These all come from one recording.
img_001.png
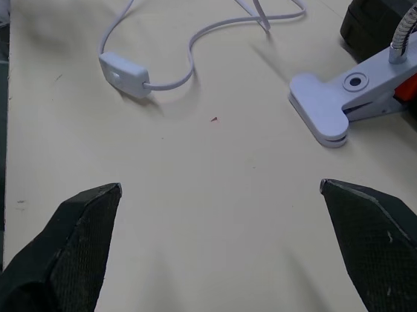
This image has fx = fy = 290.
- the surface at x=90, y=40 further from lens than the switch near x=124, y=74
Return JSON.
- {"answer": true}
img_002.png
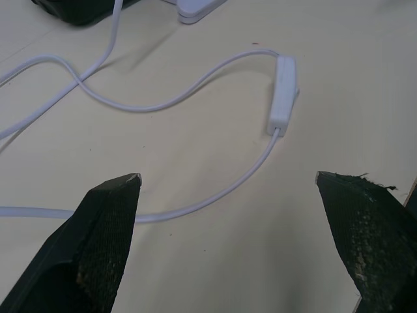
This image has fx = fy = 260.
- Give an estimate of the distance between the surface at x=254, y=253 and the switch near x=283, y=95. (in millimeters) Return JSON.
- {"answer_mm": 106}
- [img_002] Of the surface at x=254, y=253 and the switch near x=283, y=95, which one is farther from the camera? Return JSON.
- {"answer": "switch near x=283, y=95"}
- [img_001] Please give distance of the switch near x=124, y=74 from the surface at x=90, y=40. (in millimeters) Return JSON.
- {"answer_mm": 102}
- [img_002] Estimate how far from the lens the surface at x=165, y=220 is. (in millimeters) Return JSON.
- {"answer_mm": 166}
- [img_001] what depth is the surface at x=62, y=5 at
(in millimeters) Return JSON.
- {"answer_mm": 352}
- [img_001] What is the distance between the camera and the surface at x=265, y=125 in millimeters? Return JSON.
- {"answer_mm": 257}
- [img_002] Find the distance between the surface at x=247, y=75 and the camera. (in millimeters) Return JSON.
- {"answer_mm": 227}
